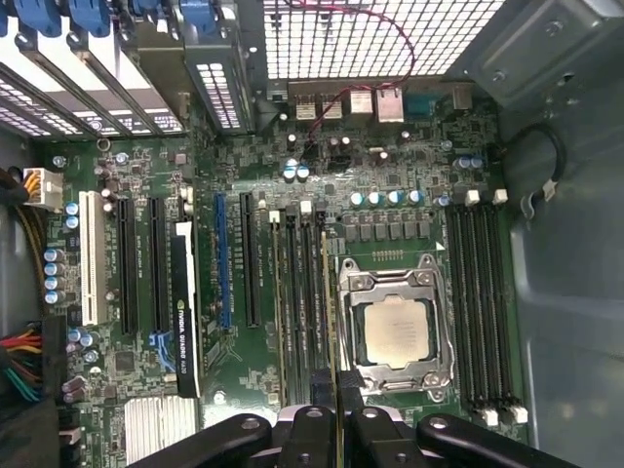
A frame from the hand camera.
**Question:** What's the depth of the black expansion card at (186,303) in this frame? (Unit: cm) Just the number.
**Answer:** 19.2

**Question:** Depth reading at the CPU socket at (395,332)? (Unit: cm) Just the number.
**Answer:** 26.0

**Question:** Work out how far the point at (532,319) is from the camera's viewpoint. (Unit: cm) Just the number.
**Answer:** 26.0

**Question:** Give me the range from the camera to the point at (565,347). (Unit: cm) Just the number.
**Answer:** 23.0

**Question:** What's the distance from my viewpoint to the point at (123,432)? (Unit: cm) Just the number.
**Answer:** 25.1

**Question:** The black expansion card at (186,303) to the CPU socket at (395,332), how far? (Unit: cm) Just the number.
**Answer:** 14.1

